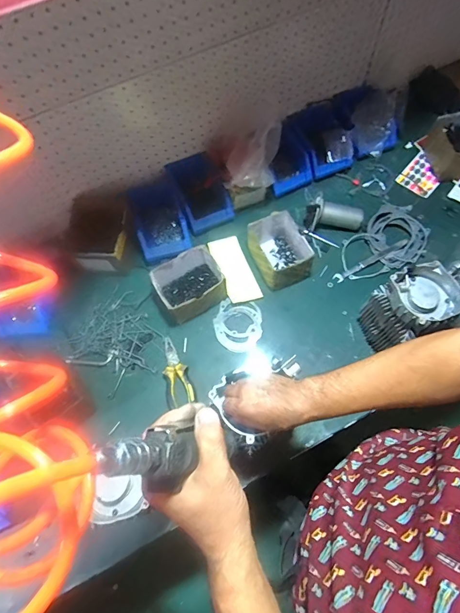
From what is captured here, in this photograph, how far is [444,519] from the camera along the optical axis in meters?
0.23

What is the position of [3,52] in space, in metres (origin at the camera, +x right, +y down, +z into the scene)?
(-0.362, -0.403, 0.613)

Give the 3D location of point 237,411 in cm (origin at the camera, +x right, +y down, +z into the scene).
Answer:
(1.1, 15.5, 52.2)

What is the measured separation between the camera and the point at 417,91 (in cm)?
122.6

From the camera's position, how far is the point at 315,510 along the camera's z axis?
15.57 inches

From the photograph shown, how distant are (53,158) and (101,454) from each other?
0.76 meters

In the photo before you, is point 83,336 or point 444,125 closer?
point 83,336

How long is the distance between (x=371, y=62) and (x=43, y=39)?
0.84 meters

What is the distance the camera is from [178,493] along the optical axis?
0.30m

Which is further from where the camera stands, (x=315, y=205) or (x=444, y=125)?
(x=444, y=125)

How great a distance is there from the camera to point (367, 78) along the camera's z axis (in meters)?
1.03

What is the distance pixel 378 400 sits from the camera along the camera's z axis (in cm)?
44.4

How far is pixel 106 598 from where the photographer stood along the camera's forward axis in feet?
4.15

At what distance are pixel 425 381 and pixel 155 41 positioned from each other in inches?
29.01

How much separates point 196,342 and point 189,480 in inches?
21.08

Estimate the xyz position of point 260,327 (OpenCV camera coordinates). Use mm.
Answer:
(71, 53, 851)

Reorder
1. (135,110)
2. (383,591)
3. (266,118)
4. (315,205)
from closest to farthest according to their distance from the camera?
(383,591), (135,110), (315,205), (266,118)

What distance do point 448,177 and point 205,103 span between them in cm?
68.1

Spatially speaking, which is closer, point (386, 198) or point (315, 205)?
point (315, 205)

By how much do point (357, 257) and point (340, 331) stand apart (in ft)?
0.66

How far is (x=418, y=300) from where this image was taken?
0.66 metres

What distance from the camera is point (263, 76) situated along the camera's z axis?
2.875 ft

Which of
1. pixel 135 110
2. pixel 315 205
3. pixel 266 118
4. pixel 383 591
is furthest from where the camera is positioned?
pixel 266 118
